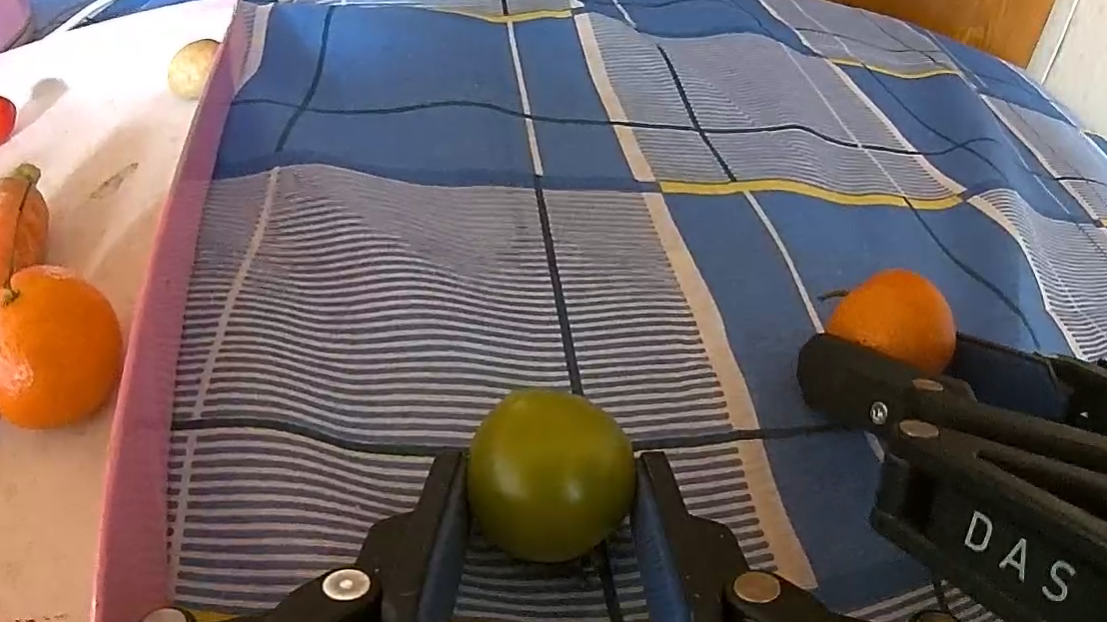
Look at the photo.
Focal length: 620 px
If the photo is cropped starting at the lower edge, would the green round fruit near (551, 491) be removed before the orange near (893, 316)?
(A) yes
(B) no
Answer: (A) yes
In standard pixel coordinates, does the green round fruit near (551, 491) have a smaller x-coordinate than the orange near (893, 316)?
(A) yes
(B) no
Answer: (A) yes
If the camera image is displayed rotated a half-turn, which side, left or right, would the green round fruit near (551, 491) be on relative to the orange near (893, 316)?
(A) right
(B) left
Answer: (A) right
